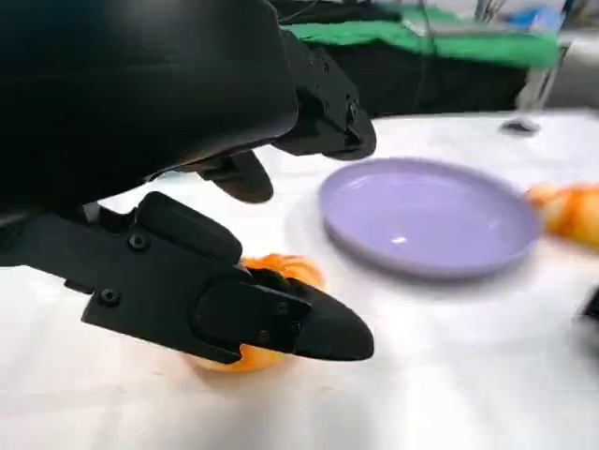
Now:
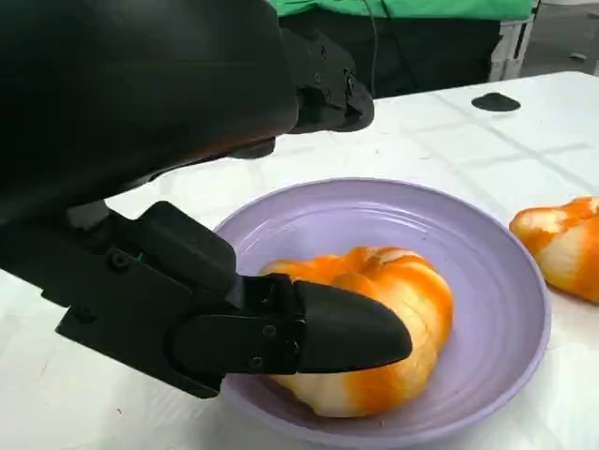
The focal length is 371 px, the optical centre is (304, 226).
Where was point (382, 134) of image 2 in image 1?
[426, 143]
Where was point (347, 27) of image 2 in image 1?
[400, 59]
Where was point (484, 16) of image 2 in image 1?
[513, 64]
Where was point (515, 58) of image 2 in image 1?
[538, 98]
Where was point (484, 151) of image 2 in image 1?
[504, 162]
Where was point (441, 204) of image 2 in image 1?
[472, 185]
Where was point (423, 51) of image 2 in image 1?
[460, 85]
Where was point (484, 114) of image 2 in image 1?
[507, 138]
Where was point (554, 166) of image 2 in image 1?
[555, 177]
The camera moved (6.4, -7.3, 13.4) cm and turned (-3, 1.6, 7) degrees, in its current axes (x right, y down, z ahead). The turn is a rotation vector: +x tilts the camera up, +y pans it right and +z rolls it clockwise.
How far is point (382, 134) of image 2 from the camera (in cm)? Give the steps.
Same point in image 1: (426, 143)
Lens distortion: small
Corrected for the turn = (426, 143) rotated by (3, -1.6, -7) degrees = (404, 109)
Shift in y = 109 − 134 = -25 px
Pixels from centre = 109 − 226 = -117 px
Depth = (focal length × move down − pixels from centre × move ahead) ÷ shift = (371 × (-7.3) − (-117) × 13.4) ÷ (-25) = (-2708.3 − (-1567.8)) ÷ (-25) = -1140.5 ÷ (-25) = 45.6 cm
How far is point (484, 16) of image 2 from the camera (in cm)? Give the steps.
Same point in image 1: (513, 64)
Lens distortion: small
Corrected for the turn = (513, 64) rotated by (3, -1.6, -7) degrees = (482, 19)
Shift in y = 19 − 16 = 3 px, too small to triangulate
Estimated depth ≈ 70.8 cm
